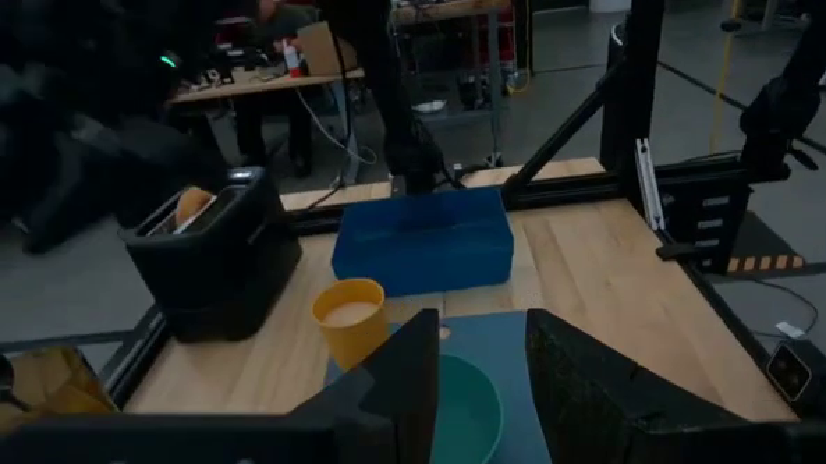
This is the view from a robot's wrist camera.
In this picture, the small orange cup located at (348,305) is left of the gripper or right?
Left
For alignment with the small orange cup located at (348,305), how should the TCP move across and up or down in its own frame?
Left 0.126 metres; down 0.174 metres
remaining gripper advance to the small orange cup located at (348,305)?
About 0.368 metres
